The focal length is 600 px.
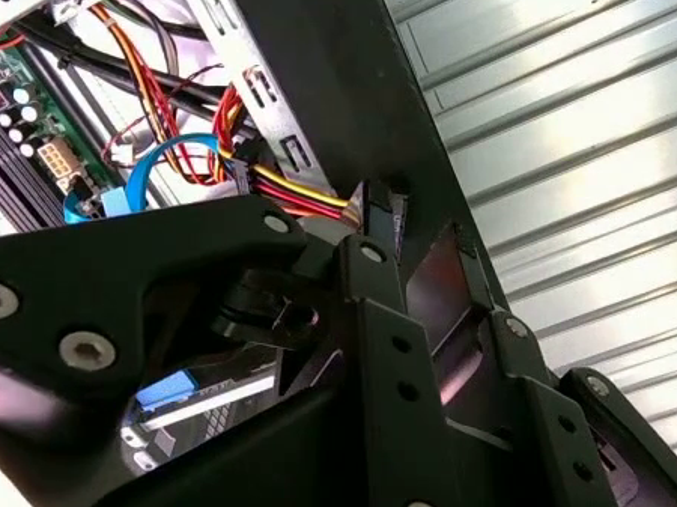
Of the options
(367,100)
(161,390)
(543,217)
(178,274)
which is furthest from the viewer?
(543,217)

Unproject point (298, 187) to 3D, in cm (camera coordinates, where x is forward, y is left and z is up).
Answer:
(17.9, 1.2, 2.0)

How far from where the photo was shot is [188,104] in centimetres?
28.5

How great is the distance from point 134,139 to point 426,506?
1.077 feet

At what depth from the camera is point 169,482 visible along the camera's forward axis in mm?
64

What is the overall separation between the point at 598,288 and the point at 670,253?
52 millimetres

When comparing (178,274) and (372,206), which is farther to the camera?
(372,206)

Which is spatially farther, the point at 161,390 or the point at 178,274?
the point at 161,390

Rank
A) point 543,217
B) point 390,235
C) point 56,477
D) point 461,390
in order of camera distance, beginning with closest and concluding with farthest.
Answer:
point 56,477 < point 461,390 < point 390,235 < point 543,217

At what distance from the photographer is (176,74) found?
1.016 feet

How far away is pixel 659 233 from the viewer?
385mm

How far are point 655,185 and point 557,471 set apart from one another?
344 mm

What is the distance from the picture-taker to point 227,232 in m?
0.104

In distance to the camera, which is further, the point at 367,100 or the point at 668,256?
the point at 668,256

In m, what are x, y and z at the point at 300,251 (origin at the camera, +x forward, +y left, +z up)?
(0.112, 0.007, 0.000)

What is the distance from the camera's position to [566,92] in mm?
342

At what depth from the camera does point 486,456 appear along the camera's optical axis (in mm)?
87

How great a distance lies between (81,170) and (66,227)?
291 millimetres

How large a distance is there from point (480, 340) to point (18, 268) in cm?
8.3

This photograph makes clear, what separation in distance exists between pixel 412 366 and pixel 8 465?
53mm

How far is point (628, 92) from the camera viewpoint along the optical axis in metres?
0.341

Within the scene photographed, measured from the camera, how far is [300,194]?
0.597 ft

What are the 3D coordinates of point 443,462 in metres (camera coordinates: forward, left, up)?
(0.074, -0.013, -0.026)
